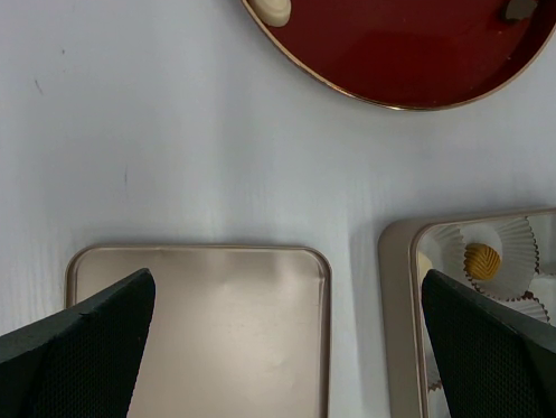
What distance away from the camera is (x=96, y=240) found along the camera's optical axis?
30.6 centimetres

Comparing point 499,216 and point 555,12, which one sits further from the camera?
point 555,12

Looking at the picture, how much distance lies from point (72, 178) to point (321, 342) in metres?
0.214

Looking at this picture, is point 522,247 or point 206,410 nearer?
point 206,410

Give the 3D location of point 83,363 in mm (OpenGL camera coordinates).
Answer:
(-44, -35, -99)

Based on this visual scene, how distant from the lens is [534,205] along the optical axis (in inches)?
14.69

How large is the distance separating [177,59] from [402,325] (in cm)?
25.1

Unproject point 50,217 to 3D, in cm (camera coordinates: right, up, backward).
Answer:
(-15.3, -0.6, -30.1)

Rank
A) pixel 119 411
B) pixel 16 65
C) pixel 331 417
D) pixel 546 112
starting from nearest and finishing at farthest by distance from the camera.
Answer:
1. pixel 119 411
2. pixel 16 65
3. pixel 331 417
4. pixel 546 112

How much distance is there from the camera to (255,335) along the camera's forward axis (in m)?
0.325

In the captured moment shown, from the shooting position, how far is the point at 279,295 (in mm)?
329

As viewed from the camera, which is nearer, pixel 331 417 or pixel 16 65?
pixel 16 65

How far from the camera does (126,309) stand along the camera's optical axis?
0.125m

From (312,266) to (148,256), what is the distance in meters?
0.120

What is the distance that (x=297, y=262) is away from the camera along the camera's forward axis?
332mm

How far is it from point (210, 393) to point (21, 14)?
0.290m

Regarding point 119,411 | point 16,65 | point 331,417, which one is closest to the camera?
point 119,411

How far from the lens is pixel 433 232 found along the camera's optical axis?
336mm

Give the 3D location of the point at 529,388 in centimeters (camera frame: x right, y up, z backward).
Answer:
(4.8, -3.4, -8.0)

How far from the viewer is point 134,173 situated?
0.312 m

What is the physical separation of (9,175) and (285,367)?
0.234 meters

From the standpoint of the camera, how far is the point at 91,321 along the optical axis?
0.337 ft

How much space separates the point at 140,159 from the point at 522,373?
28.0 cm
